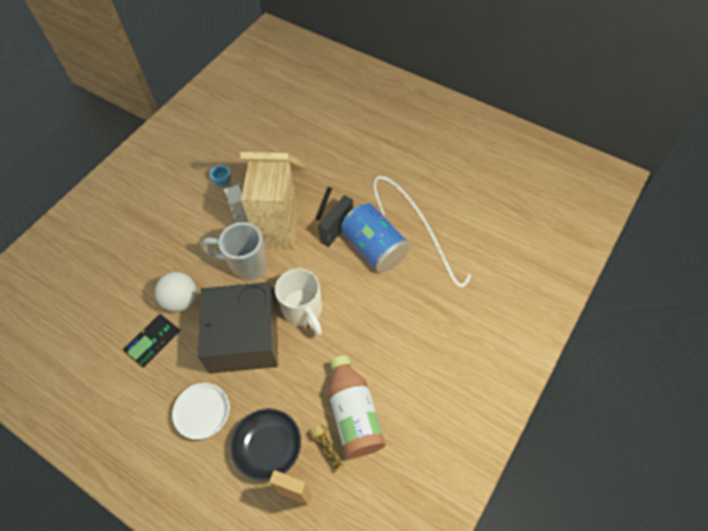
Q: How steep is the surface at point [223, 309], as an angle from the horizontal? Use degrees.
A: 0°
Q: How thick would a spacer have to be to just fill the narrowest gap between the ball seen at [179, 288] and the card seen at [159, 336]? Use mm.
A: 18 mm
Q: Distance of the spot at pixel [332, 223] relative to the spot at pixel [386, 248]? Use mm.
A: 112 mm
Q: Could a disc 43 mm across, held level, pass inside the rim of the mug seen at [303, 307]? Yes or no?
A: yes
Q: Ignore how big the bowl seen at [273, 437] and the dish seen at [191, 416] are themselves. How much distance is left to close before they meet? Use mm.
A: 22 mm
